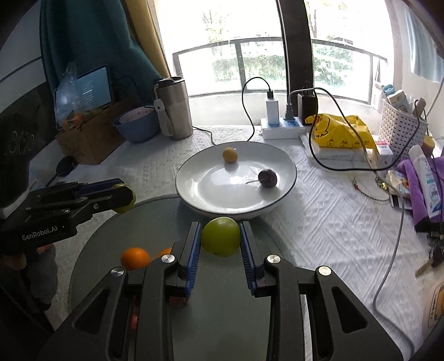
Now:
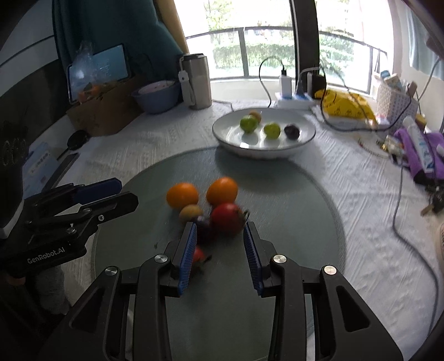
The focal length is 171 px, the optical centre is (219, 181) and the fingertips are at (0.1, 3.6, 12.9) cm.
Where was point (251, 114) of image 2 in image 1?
[225, 152]
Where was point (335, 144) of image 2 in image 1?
[323, 188]
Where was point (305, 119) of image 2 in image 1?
[288, 157]
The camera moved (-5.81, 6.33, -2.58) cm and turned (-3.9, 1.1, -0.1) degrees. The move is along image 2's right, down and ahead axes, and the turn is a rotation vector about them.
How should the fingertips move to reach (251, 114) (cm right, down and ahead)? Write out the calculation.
Match in image 1: (225, 152)
Lens distortion: too large to triangulate
Depth ~ 32.2 cm
Right of the camera ~ 6.5 cm
Down from the camera ~ -13.6 cm
From the fingertips = (right, down, depth) - fingertips = (6.5, -13.6, 32.2) - (0.1, 3.6, 12.9) = (6.4, -17.2, 19.3) cm
If I closed now, would that point be between the fingertips? no
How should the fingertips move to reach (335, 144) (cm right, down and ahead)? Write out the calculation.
Match in image 1: (323, 188)
Lens distortion: too large to triangulate
Depth ~ 25.4 cm
Right of the camera ~ 21.3 cm
Down from the camera ~ -6.7 cm
From the fingertips = (right, down, depth) - fingertips = (21.3, -6.7, 25.4) - (0.1, 3.6, 12.9) = (21.2, -10.3, 12.5) cm
If I closed now, would that point be between the fingertips? no
